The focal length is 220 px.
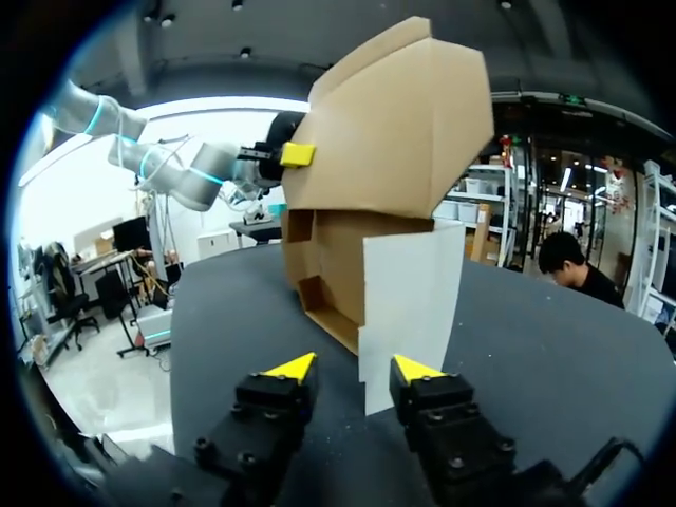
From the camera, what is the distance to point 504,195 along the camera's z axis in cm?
206.7

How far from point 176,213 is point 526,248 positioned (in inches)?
168.33

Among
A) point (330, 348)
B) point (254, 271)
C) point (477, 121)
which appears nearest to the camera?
point (477, 121)

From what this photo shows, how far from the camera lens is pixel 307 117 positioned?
215 mm

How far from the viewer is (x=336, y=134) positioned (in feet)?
0.547

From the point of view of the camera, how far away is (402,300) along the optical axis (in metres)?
0.117

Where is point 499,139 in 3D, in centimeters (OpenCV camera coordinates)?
(161.8, -146.4, 174.3)

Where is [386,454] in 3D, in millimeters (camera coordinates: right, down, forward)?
(21, 121, 108)

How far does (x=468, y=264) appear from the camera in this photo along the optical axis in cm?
53.5

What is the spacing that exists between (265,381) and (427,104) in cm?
16.1

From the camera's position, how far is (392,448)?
0.113 metres

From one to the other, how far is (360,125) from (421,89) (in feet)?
0.192

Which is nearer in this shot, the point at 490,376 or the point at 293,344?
the point at 490,376

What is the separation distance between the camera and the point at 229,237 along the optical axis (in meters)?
2.429

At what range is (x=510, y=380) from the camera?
154mm

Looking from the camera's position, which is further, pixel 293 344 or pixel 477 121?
pixel 293 344

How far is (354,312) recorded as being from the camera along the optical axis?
0.262 metres

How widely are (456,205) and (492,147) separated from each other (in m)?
0.888

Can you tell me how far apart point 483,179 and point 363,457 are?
298.3cm

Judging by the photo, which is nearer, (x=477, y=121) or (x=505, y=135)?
(x=477, y=121)

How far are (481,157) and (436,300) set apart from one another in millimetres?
2718

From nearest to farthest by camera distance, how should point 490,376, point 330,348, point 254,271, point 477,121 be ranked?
point 477,121, point 490,376, point 330,348, point 254,271

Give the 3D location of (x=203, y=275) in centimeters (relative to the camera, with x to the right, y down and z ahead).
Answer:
(-37.4, 0.9, 46.0)
